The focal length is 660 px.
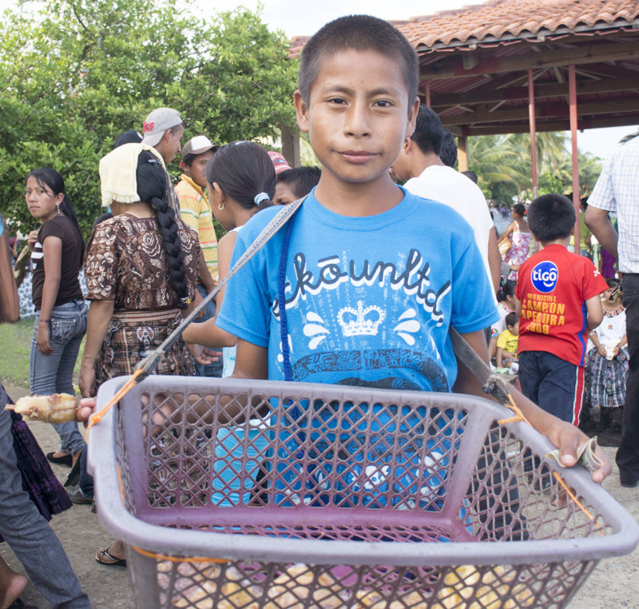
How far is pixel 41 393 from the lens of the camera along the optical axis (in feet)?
13.1

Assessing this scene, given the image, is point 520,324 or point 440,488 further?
point 520,324

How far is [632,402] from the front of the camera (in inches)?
145

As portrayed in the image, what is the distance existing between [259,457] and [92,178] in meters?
6.68

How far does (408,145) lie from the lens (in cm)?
322

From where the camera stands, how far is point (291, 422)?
1.39 metres

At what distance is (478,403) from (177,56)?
8.01 m

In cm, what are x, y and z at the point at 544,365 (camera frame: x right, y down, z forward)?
(143, 39, 419)

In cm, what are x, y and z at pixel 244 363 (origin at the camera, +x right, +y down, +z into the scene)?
(-18, 14, 156)

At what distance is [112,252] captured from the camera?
2.89m

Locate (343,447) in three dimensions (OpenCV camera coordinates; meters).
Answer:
(0.05, 0.30, 1.41)

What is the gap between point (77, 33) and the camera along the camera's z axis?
855 cm

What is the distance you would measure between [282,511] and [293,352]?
0.34 meters

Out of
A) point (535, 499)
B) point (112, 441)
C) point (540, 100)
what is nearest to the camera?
point (112, 441)

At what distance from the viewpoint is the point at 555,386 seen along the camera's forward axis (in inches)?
163

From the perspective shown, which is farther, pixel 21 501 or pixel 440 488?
pixel 21 501

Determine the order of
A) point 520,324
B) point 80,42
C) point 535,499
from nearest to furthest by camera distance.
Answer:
point 535,499
point 520,324
point 80,42

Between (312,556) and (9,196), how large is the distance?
306 inches

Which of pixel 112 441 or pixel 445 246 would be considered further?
pixel 445 246

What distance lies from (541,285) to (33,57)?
6.61 meters

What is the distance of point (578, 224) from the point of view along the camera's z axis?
315 inches

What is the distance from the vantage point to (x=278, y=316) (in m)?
1.46

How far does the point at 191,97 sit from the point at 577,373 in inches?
235
